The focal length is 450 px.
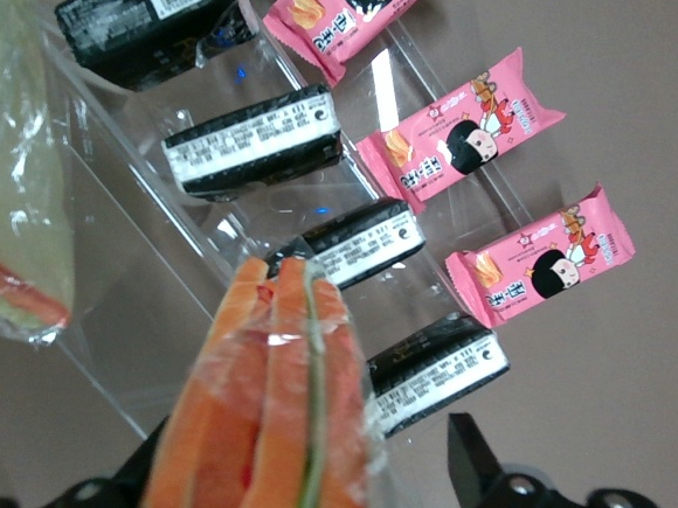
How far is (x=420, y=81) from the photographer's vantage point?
1.079ft

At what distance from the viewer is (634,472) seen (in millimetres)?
372

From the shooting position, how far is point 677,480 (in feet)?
1.23

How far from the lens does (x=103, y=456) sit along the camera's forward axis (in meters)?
0.35

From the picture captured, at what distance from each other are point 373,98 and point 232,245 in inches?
5.81

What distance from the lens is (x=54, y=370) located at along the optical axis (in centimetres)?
34.2

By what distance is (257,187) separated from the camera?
218 millimetres

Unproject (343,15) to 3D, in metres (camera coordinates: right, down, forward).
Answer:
(0.003, -0.136, 0.259)

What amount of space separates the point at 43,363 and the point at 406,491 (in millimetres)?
301

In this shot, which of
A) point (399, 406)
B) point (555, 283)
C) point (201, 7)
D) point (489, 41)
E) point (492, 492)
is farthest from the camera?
point (489, 41)

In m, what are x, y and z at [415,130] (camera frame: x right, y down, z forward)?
(0.046, -0.074, 0.269)

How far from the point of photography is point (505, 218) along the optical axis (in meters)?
0.34

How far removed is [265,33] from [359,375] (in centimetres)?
25.7

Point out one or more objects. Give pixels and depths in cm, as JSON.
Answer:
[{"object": "sandwich", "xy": [271, 417], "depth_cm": 11.0}]

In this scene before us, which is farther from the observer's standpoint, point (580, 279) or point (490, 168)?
point (490, 168)

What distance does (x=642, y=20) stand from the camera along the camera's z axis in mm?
334

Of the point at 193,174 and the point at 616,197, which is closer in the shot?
the point at 193,174

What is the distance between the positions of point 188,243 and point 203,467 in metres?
0.26
